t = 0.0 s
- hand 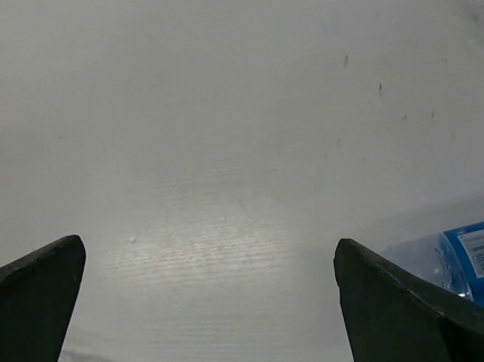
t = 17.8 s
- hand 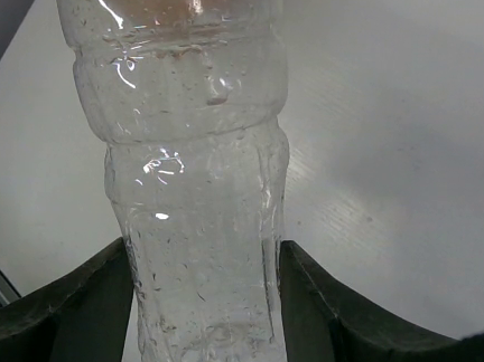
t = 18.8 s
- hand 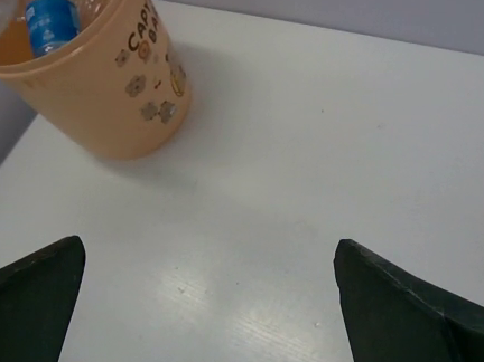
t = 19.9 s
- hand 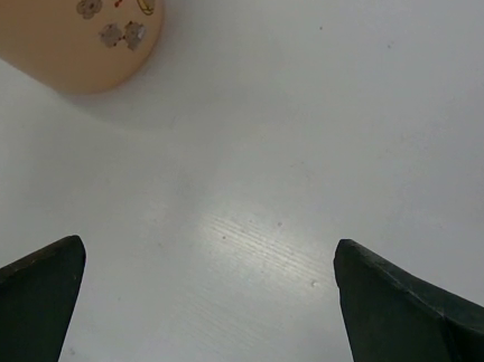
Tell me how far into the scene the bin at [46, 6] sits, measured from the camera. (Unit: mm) 410 mm
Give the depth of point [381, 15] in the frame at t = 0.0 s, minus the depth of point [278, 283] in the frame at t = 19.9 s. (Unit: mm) -101 mm
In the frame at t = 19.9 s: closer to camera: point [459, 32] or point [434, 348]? point [434, 348]
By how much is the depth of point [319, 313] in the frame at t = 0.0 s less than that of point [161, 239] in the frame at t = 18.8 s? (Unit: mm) 269 mm
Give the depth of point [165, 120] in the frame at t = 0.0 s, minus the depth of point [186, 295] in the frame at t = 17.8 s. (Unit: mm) 241 mm
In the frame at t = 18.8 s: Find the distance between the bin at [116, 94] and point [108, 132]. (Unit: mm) 71 mm
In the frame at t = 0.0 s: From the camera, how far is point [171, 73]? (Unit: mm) 392 mm
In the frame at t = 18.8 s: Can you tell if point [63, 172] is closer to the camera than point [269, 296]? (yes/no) no
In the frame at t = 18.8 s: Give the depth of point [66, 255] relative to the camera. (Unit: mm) 133 mm
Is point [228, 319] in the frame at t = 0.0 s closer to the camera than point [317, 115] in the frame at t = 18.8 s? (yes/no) yes
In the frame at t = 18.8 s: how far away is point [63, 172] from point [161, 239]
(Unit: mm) 228 mm
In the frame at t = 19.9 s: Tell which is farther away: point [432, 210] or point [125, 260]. point [125, 260]
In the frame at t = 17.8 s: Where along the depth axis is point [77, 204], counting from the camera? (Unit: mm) 514 mm
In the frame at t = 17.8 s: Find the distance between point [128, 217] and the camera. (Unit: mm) 141 mm
